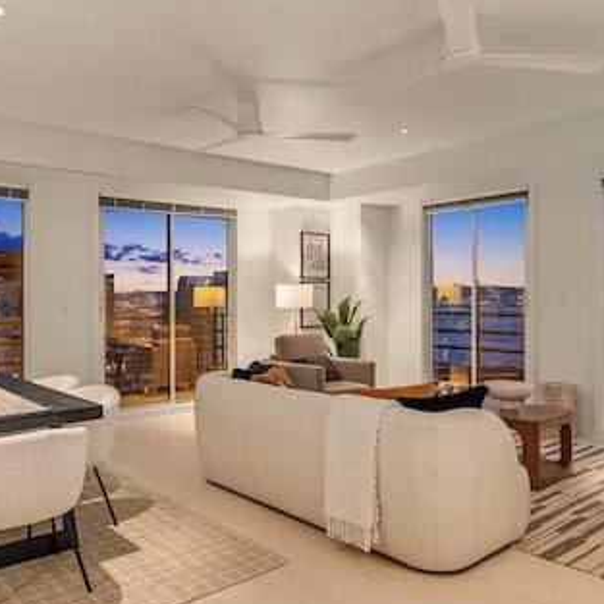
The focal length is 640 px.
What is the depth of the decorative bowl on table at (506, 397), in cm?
453.9
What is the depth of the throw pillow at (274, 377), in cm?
410.0
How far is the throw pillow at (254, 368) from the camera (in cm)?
433.2
